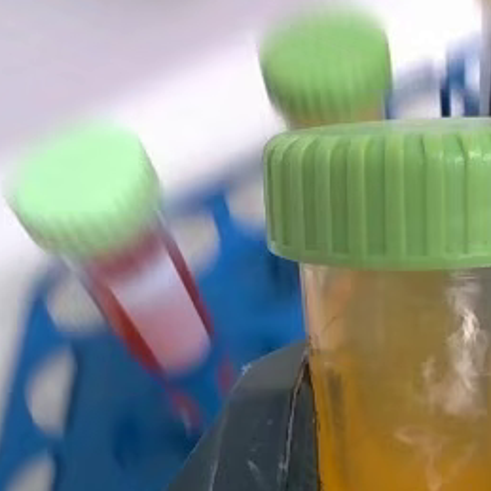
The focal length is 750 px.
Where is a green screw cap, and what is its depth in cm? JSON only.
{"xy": [327, 63], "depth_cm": 18.4}
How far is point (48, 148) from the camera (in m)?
0.177
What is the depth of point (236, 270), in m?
0.244
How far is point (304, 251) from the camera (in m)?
0.077
